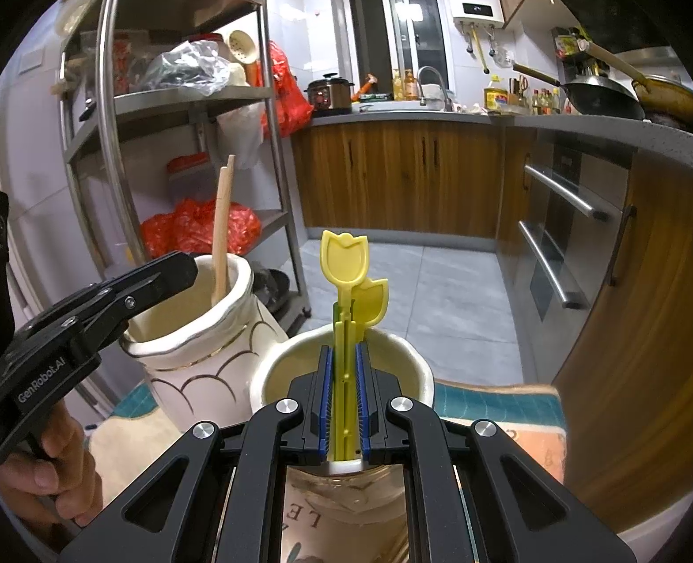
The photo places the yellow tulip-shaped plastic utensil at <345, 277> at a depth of 4.9 inches.
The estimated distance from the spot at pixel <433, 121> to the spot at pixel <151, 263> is 56.9 inches.
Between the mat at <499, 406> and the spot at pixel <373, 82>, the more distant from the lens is the spot at pixel <373, 82>.
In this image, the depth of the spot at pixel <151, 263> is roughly 4.2 inches.
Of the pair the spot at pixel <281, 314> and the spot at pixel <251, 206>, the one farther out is the spot at pixel <251, 206>.
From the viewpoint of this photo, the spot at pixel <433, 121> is 46.1 inches away.
